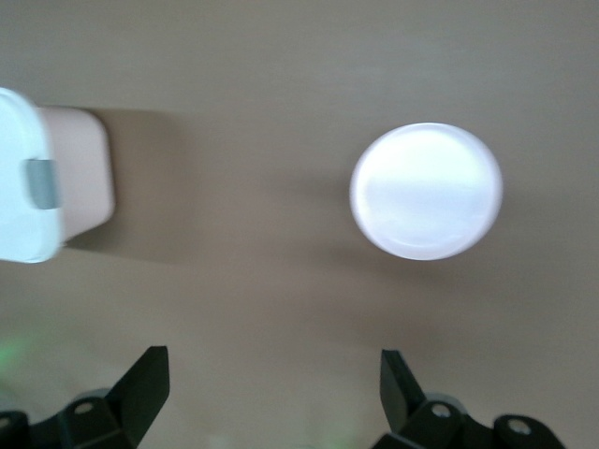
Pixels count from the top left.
Prompt: Tell me how far into the scene the point at 445,50 sits, measured from the camera. Measure in centimetres. Round it. Just the number.
Response: 45

Prompt: depth from camera for the point at 87,346
Measure in centimetres. Round it. Just the number.
Response: 75

Prompt: Depth check: which is nearer the camera, the point at 377,331 or the point at 568,238?
Response: point at 568,238

Prompt: If you measured from the camera, would the point at 559,64 or the point at 131,403 be closer?
Response: point at 131,403

